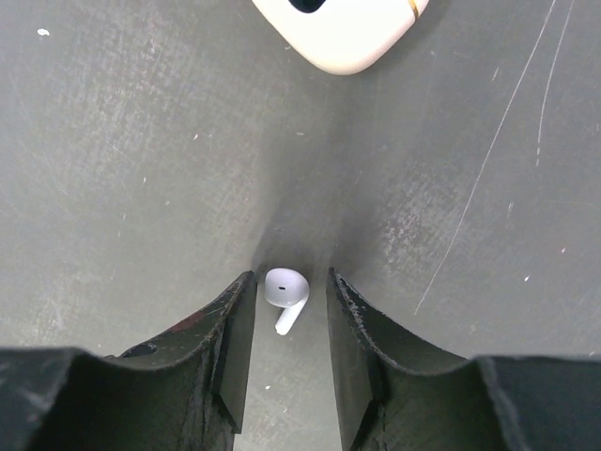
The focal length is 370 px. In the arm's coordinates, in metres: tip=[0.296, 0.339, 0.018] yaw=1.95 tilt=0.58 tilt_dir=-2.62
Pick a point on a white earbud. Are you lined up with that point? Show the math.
White earbud: at (286, 287)
Going straight down, the gripper lands at: (291, 278)
Offset right in the image ≈ -0.001 m
Offset up in the image ≈ -0.003 m
Image right, in the arm's axes = (cos(yaw), sin(yaw)) = (cos(1.95), sin(1.95)) = (-0.370, 0.929)
Image up, in the arm's axes = (-sin(yaw), cos(yaw)) = (-0.929, -0.370)
Move = offset right × image right + offset up × image up = -0.001 × (-0.370, 0.929) + (-0.003) × (-0.929, -0.370) = (0.003, 0.000) m
New position = tip + move = (0.296, 0.339) + (0.003, 0.000) = (0.299, 0.339) m
Distance to move = √(0.003² + 0.000²) = 0.003 m
Lined up (within 0.02 m)? 0.003 < 0.02, so yes
